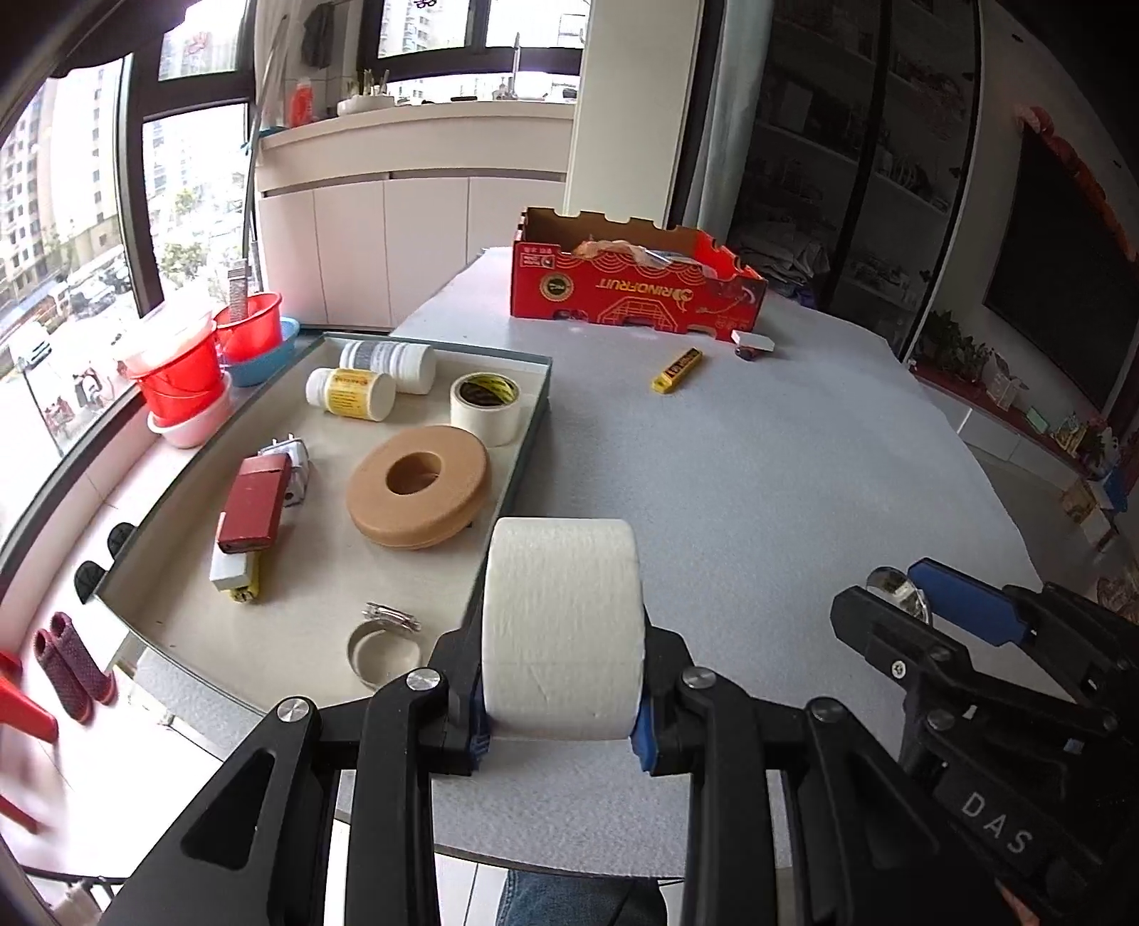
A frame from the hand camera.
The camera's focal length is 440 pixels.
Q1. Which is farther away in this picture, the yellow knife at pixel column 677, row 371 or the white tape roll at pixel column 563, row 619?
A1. The yellow knife

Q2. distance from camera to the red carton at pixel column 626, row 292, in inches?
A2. 17.3 inches

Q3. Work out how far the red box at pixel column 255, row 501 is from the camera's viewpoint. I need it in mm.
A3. 194 millimeters

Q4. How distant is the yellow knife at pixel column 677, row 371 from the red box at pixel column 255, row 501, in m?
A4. 0.357 meters

